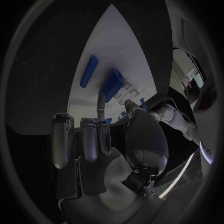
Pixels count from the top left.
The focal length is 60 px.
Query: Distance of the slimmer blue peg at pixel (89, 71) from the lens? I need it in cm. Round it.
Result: 9 centimetres
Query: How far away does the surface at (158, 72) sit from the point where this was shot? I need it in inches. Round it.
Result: 7 inches
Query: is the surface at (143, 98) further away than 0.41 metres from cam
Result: Nope
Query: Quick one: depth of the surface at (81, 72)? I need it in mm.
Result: 100 millimetres
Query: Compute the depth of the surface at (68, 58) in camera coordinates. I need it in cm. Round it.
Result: 7 centimetres
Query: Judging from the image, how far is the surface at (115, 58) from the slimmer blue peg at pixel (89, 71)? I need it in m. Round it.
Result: 0.05 metres
